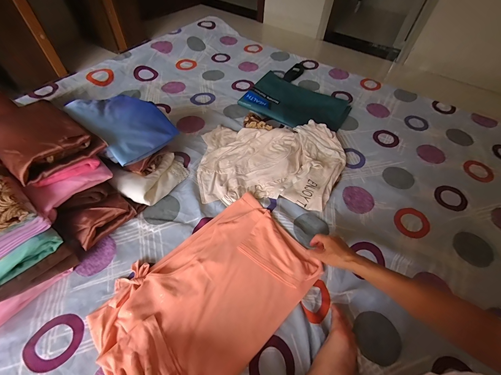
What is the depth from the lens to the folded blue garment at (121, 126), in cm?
58.7
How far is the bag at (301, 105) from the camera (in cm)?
91.0
